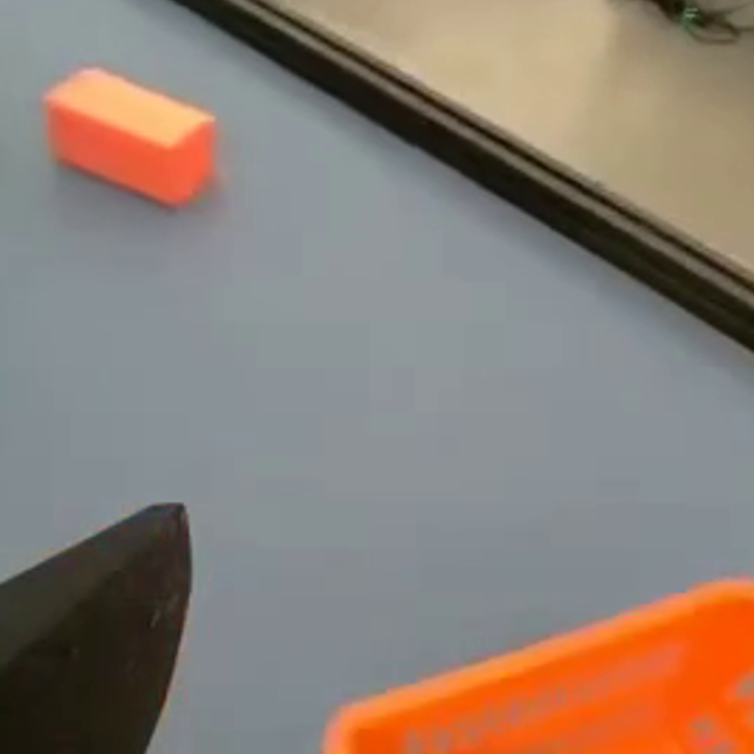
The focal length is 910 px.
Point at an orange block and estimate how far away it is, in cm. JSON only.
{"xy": [128, 136], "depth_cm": 34.9}
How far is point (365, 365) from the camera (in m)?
0.32
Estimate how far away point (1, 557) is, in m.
0.25
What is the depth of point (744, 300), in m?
0.36
